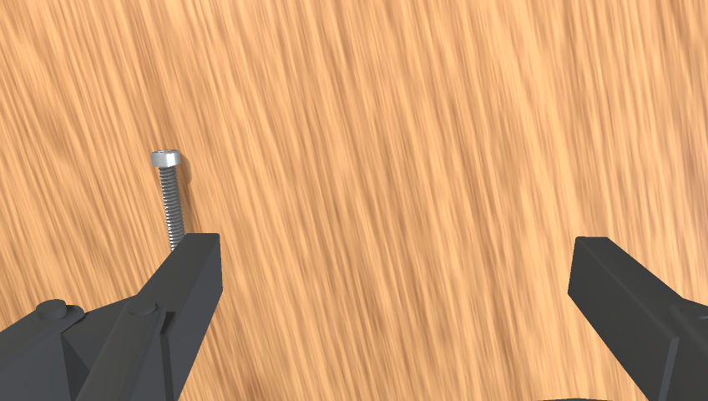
depth to the bolt at [170, 193] ... 27.4 centimeters
camera-nearest of point [701, 68] and point [209, 365] ... point [701, 68]
point [577, 29] depth (from camera) ... 25.0 centimeters
depth to point [376, 317] ... 28.6 centimeters
depth of point [437, 257] ... 27.7 centimeters
